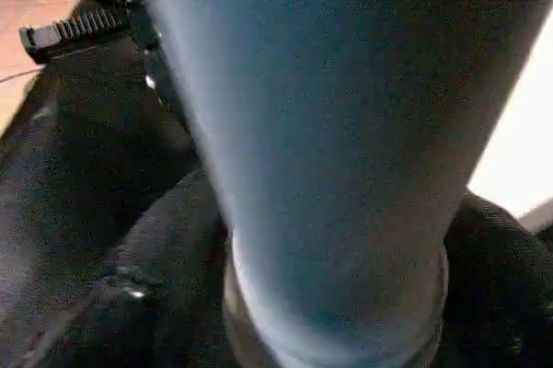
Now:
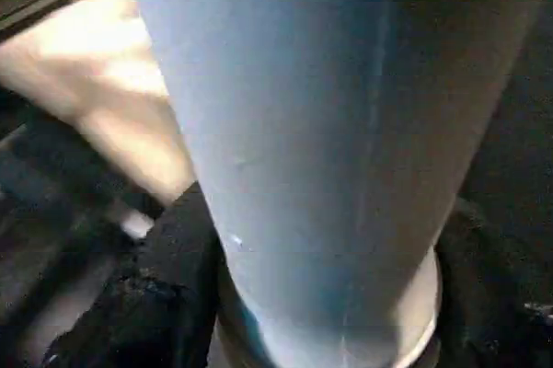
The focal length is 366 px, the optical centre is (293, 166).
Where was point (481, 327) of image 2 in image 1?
on the gripper
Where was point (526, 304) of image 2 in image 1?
on the gripper
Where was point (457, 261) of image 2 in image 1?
on the gripper
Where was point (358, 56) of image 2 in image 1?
moved
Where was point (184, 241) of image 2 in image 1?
on the gripper
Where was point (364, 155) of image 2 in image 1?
moved
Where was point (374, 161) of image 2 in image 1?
moved
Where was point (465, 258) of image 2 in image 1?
on the gripper
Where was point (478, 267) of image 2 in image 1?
on the gripper
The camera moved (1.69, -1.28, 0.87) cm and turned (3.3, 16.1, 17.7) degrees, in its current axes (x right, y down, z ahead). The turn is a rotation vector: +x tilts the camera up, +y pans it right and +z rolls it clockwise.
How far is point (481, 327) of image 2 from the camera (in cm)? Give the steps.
In image 1: it moves with the camera, so can't triangulate
Estimated depth ≈ 6.6 cm
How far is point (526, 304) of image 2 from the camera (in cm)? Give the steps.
In image 1: it moves with the camera, so can't triangulate
Estimated depth ≈ 6.3 cm
